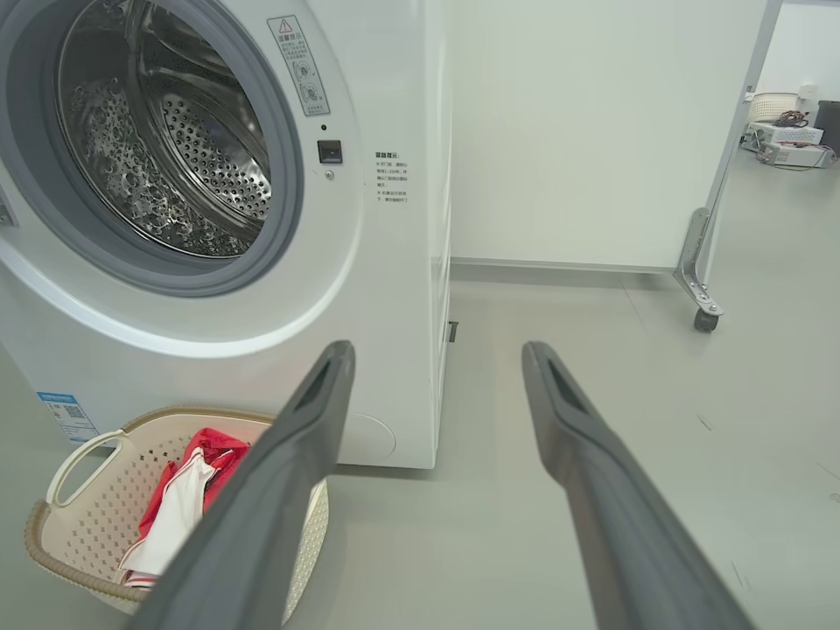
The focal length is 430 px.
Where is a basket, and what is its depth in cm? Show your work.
Location: (81, 528)
Endpoints: (67, 580), (193, 408)
Apparent size = sqrt((193 - 67)**2 + (580 - 408)**2) = 213 px
Physical size ~ 22.6 cm
Depth = focal length * physical size / apparent size = 430 * 22.6 / 213 = 45.6 cm
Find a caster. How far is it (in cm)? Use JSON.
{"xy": [703, 320], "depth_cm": 94.9}
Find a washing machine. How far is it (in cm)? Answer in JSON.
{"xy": [155, 167], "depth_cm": 66.9}
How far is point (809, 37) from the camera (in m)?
2.51
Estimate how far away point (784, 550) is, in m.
0.54
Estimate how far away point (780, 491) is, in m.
0.61
